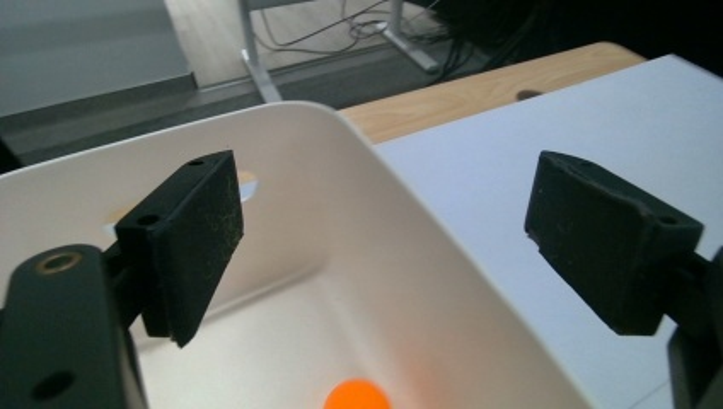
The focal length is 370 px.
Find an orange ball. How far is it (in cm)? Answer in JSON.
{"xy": [355, 394], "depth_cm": 22.9}
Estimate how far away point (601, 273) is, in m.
0.078
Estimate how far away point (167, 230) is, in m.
0.069
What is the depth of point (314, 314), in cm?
27.3
